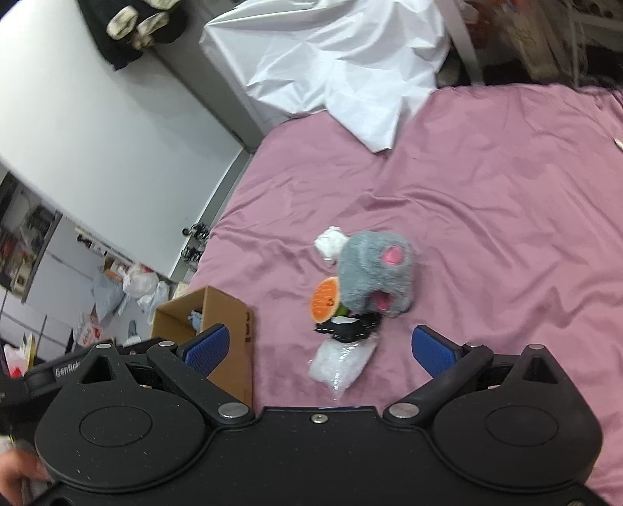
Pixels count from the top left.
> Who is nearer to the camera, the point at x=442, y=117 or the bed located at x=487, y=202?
the bed located at x=487, y=202
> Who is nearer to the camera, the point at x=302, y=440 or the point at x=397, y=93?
the point at x=302, y=440
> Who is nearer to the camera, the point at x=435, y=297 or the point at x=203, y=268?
the point at x=435, y=297
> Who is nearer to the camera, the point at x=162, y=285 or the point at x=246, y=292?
the point at x=246, y=292
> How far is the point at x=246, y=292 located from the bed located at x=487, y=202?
374 millimetres
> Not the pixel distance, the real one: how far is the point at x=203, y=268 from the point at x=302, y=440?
560 millimetres
